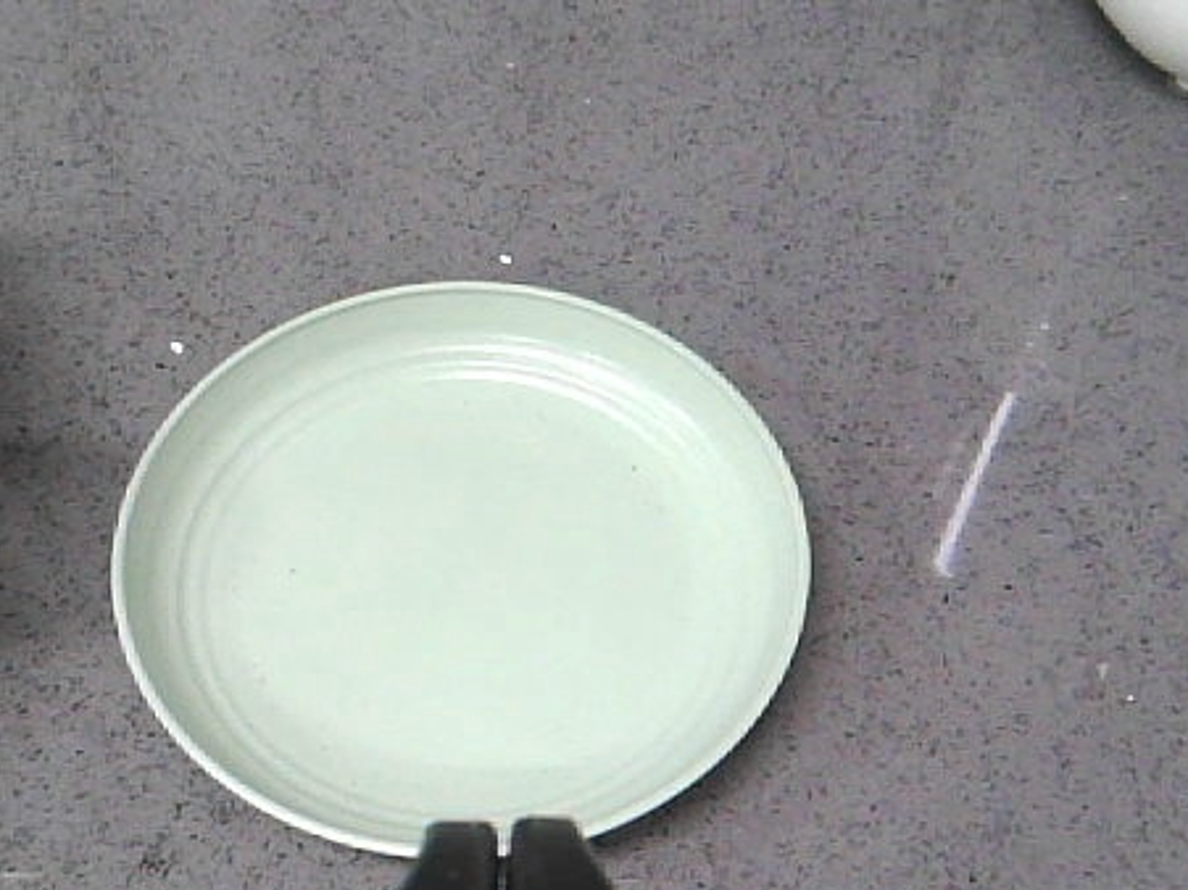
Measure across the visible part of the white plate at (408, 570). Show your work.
Physical size ~ 19.2 cm
Edges: (114, 603), (805, 526)
Apparent size = sqrt((805 - 114)**2 + (603 - 526)**2) = 695 px
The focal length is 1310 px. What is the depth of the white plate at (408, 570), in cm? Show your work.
Distance = focal length * physical size / apparent size = 1310 * 19.2 / 695 = 36.2 cm
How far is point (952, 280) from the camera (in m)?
0.466
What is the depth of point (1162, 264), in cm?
47.1
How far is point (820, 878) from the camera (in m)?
0.347
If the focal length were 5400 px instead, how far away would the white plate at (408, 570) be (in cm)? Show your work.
Distance = focal length * physical size / apparent size = 5400 * 19.2 / 695 = 149.2 cm
